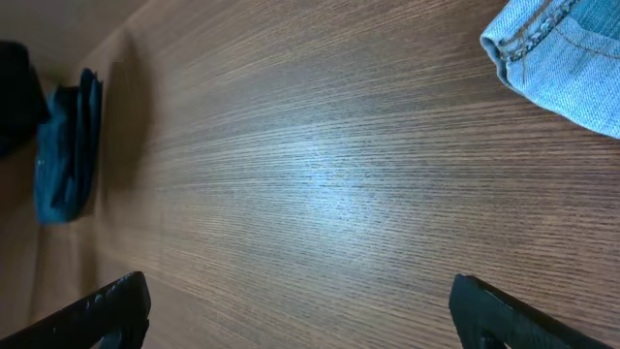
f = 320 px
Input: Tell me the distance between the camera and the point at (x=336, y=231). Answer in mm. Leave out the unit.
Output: 204
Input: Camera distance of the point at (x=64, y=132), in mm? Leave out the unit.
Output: 513
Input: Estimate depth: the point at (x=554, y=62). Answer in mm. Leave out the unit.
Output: 127
